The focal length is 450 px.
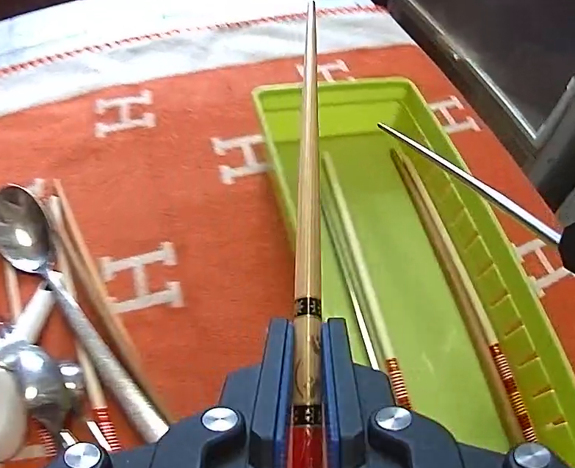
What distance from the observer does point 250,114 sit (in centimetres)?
34.1

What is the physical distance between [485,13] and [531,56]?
14.0 centimetres

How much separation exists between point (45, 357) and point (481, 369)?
242 mm

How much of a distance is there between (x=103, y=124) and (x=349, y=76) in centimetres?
21.2

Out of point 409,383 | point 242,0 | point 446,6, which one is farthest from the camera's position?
point 446,6

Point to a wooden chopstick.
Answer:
(308, 156)

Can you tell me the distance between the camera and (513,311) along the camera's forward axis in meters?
0.230

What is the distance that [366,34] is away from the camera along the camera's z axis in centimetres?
42.1

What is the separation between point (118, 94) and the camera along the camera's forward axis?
0.344 metres

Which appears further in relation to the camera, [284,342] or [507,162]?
[507,162]

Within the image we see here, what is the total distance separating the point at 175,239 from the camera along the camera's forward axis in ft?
0.899

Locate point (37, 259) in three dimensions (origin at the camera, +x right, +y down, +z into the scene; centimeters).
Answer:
(-15.4, 1.8, 24.9)

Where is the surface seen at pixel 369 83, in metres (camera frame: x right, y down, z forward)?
(0.057, -0.106, 0.304)

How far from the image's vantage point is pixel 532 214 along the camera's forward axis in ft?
1.014

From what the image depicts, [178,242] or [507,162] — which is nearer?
[178,242]

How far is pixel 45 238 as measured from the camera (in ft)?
0.839

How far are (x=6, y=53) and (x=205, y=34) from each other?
8.53 inches

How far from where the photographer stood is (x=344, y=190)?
0.993 ft
